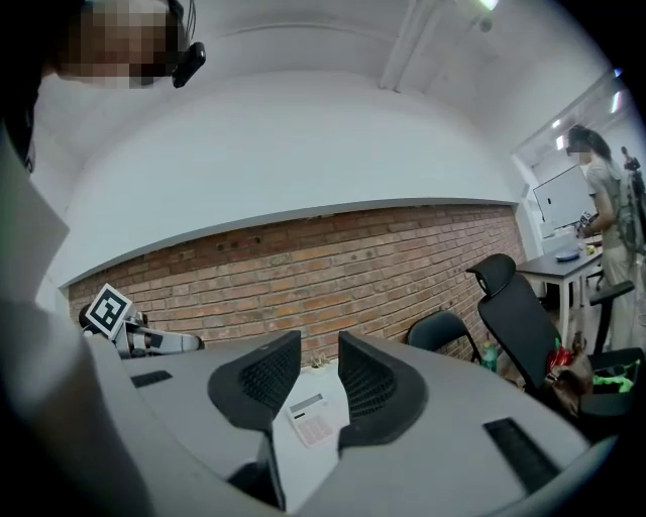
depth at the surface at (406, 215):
86.2cm
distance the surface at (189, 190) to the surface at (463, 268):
174.4cm
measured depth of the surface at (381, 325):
70.5cm
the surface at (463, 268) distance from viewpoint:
85.4cm
